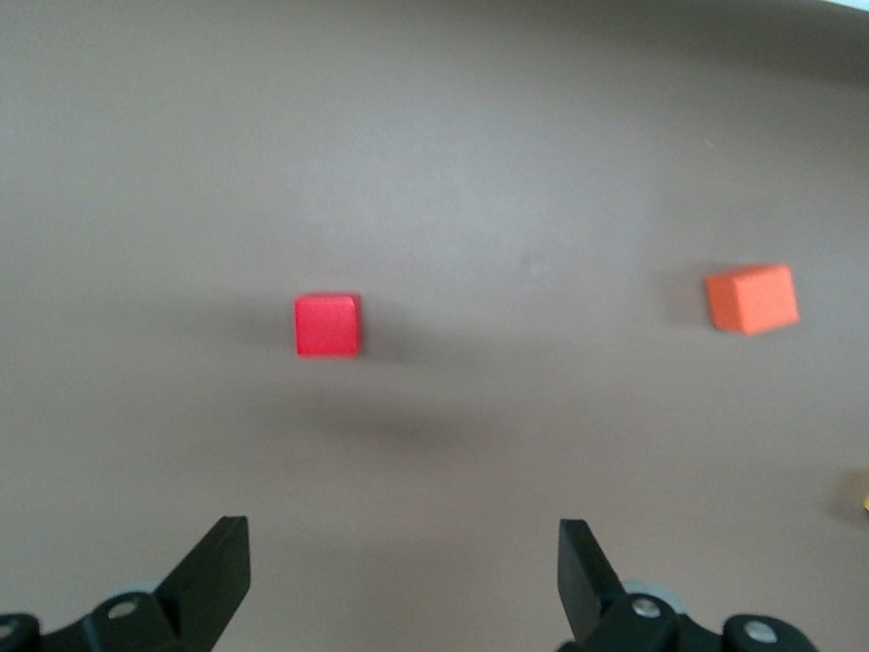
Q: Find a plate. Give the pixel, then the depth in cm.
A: This photo doesn't show any plate.
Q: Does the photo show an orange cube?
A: yes
